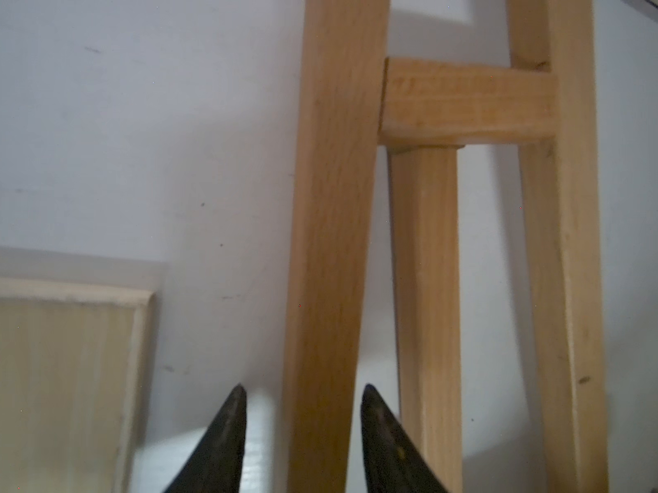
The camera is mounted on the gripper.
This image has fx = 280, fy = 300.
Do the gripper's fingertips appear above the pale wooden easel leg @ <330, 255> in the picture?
No
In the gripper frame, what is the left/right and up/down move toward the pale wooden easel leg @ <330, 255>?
Right: 0.7cm; up: 5.3cm
